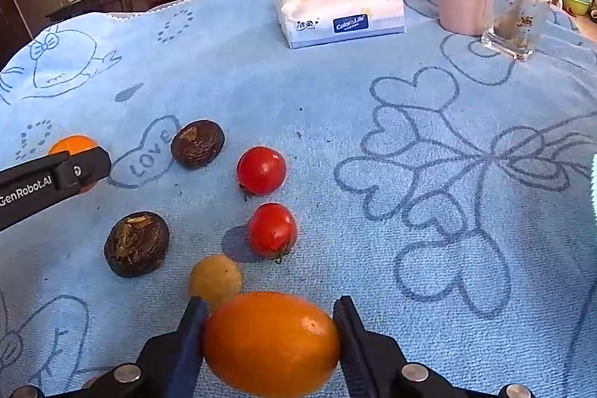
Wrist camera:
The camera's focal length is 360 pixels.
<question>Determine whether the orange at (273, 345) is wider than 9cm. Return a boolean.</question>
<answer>false</answer>
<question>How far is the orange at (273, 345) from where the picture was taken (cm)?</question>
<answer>9.7cm or so.</answer>
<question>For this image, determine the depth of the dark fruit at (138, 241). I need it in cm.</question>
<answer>The camera is 18.7cm from the dark fruit at (138, 241).</answer>
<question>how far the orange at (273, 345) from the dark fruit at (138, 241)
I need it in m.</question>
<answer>It comes to 0.118m.</answer>
